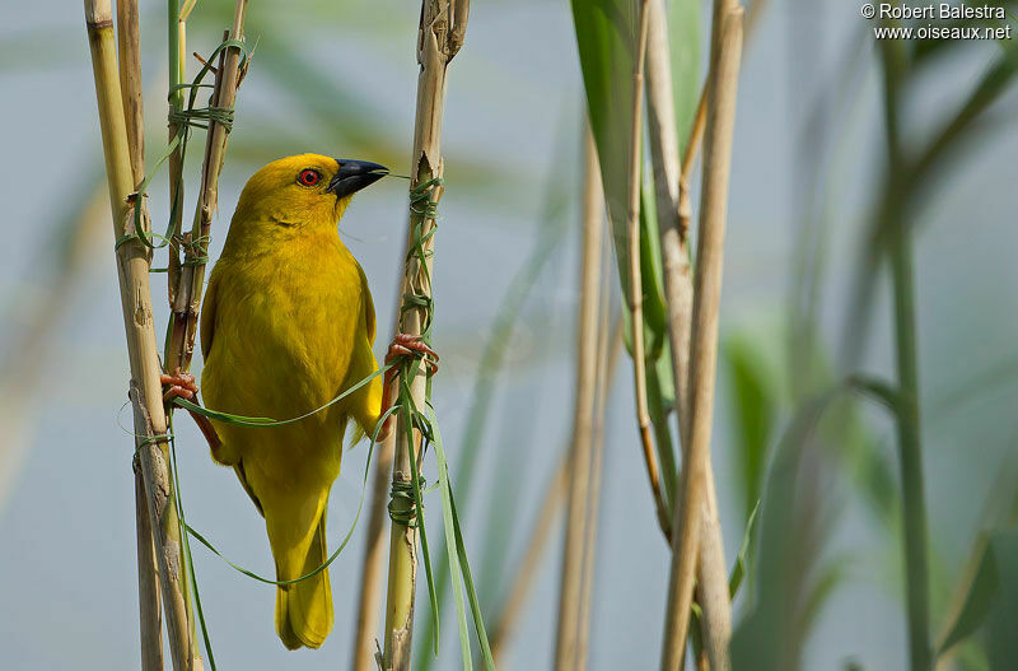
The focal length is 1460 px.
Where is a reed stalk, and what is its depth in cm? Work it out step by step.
Pixel: (550, 512)
Endpoints: (496, 665), (621, 318)
Size in the image = √((621 - 496)² + (665 - 318)²) = 369 px
True size ≈ 15.0 cm
Depth = focal length × true size / size in the image = 1460 × 15.0 / 369 = 59.3 cm
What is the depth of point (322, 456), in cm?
61.6
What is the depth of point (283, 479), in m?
0.61
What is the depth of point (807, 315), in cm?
34.2
